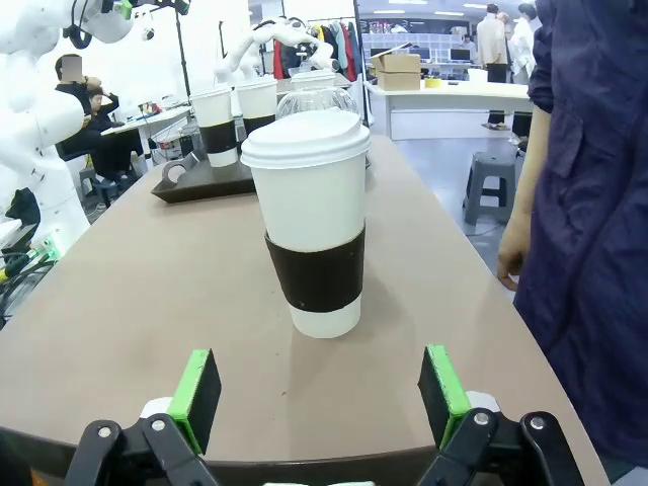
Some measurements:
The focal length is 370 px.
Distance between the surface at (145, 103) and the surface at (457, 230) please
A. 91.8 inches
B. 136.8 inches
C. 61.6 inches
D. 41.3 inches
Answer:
A.
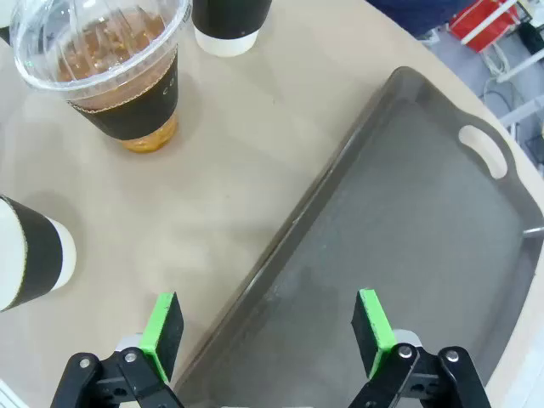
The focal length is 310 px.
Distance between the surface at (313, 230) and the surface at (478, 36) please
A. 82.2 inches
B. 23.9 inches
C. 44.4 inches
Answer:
A.
